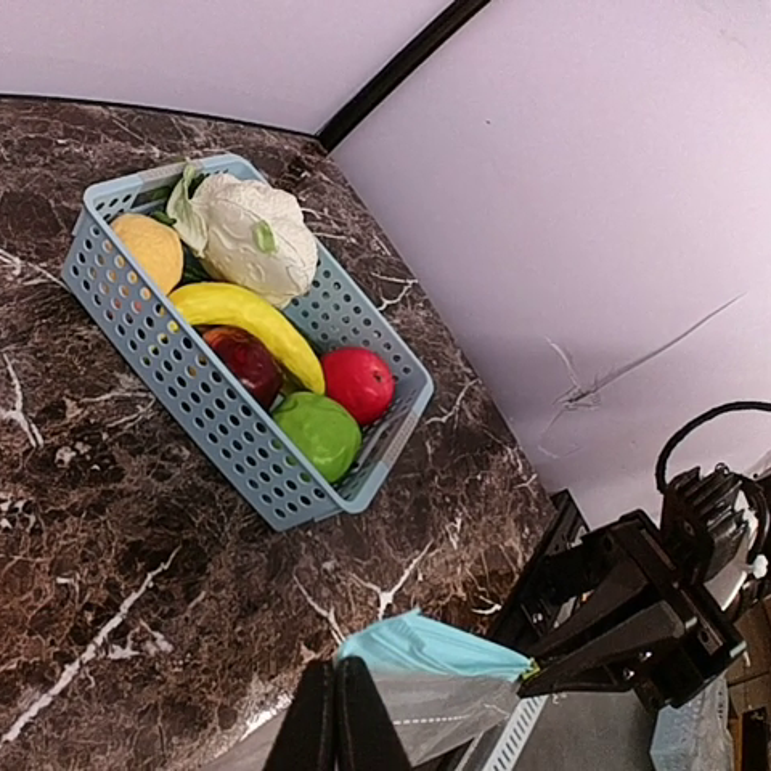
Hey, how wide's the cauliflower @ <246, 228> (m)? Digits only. 0.080
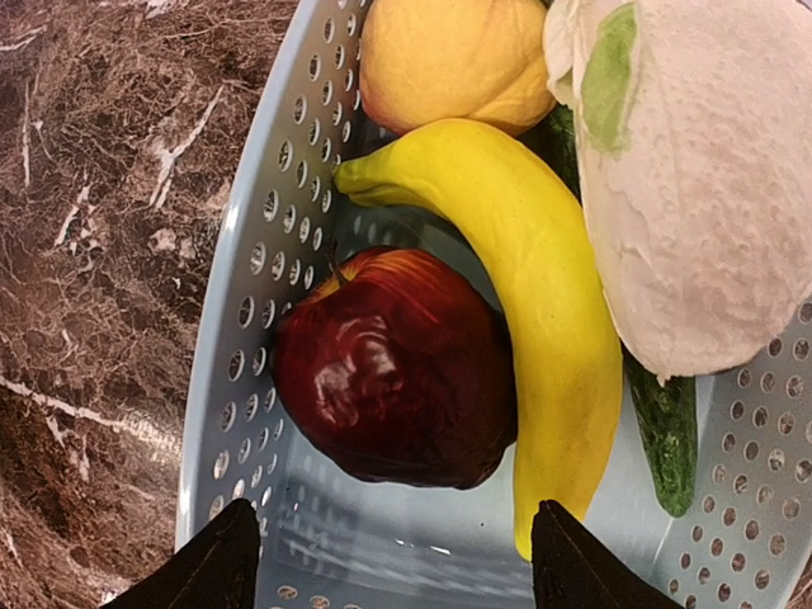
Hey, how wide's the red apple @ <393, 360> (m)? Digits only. 0.080
